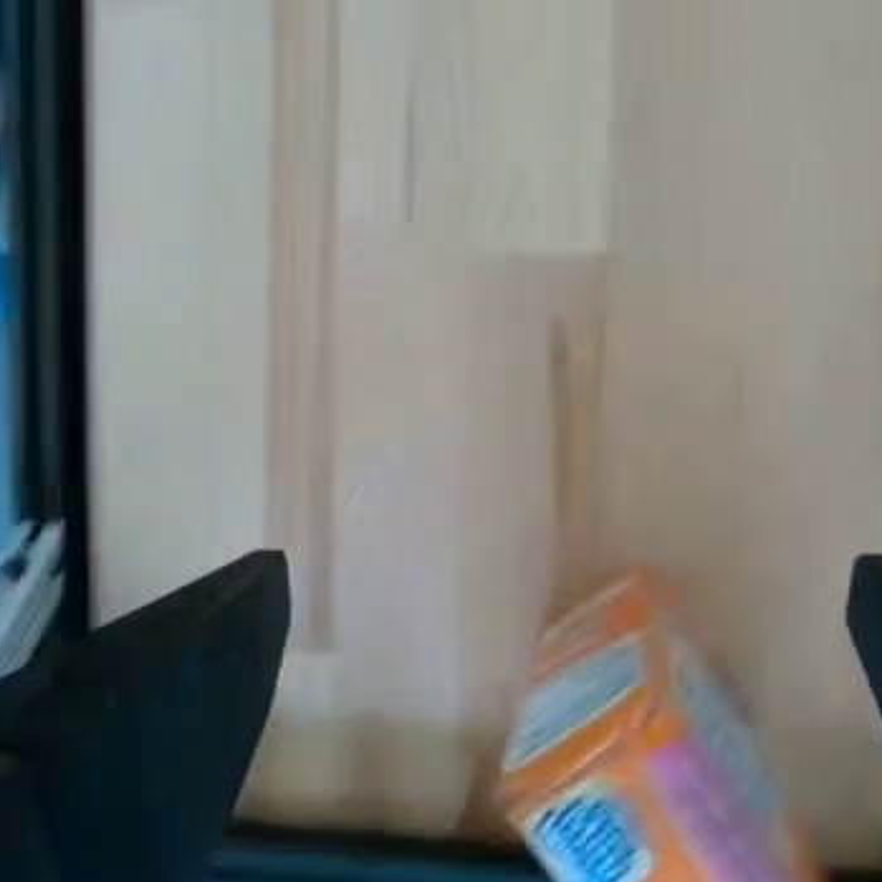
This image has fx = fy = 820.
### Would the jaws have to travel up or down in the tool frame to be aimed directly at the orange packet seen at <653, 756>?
down

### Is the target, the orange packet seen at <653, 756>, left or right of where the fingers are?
right

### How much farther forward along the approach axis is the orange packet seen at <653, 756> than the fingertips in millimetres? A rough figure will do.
34

